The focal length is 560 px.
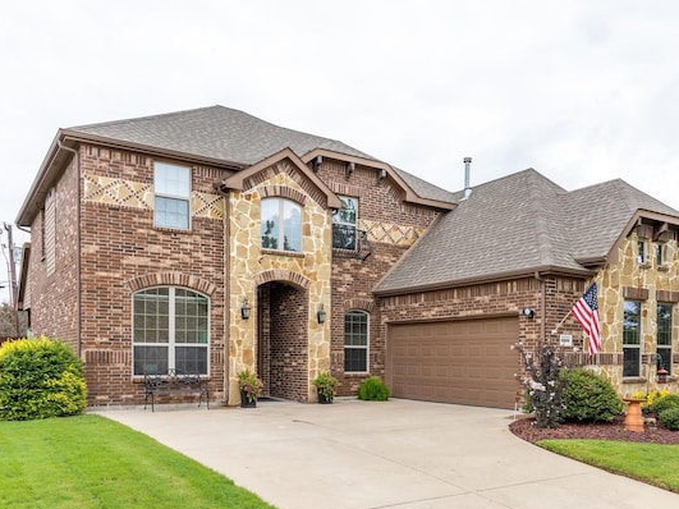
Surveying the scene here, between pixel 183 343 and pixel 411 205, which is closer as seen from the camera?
pixel 183 343

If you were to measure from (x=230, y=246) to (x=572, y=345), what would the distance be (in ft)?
27.0

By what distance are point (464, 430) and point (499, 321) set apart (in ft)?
13.2

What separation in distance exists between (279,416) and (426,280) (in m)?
5.71

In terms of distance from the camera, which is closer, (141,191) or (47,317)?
(141,191)

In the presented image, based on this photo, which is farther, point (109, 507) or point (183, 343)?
point (183, 343)

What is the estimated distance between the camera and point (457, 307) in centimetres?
1438

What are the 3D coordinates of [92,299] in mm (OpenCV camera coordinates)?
(-5354, 983, 12365)

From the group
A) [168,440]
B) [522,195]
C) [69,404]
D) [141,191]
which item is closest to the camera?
[168,440]

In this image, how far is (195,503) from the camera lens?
5421 mm

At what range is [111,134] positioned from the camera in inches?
508

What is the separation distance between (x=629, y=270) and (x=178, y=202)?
1098cm

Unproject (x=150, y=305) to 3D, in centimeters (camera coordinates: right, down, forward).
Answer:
(-434, 116, 1305)

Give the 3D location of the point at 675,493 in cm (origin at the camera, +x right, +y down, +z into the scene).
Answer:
(383, 272, 635)

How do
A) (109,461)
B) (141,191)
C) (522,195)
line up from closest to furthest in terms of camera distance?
(109,461)
(141,191)
(522,195)

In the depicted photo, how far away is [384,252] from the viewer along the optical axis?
1722 cm

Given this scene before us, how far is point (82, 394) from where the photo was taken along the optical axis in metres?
11.4

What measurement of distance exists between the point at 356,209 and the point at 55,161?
7.99 m

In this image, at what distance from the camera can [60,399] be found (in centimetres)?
1093

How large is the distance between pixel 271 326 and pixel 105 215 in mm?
5671

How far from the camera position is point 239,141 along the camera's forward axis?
620 inches

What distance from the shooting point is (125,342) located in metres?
12.6

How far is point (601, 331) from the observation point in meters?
12.7
